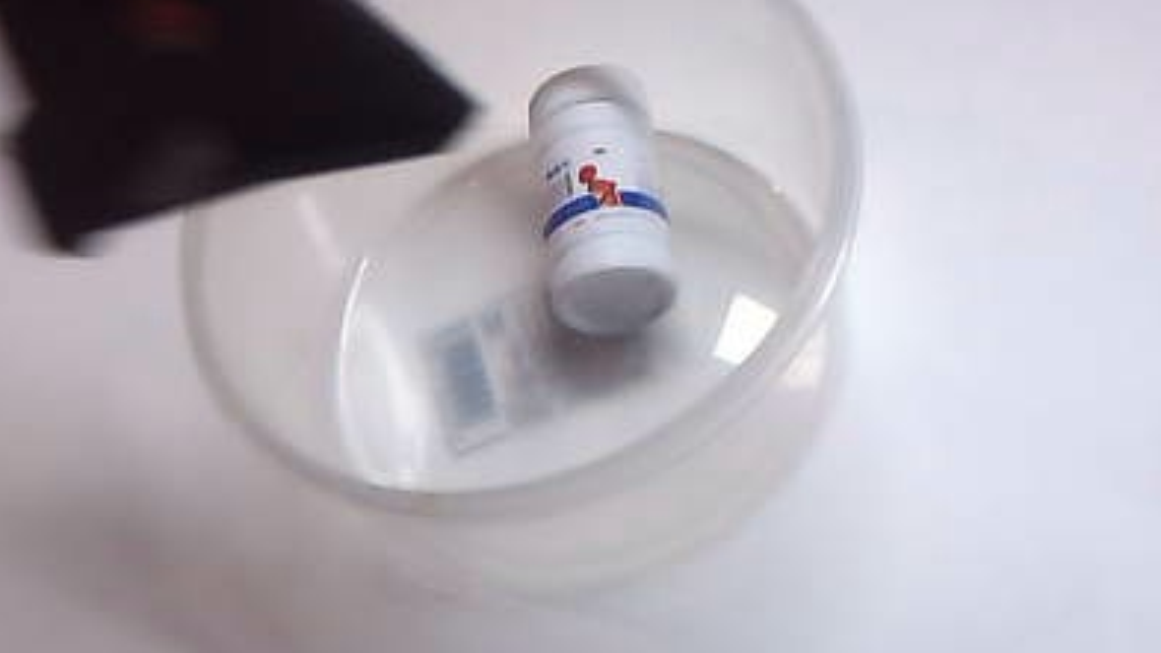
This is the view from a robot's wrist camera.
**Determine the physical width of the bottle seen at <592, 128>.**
2.7 cm

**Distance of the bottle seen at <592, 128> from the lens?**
33.8 cm

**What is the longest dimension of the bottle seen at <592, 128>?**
7.0 cm

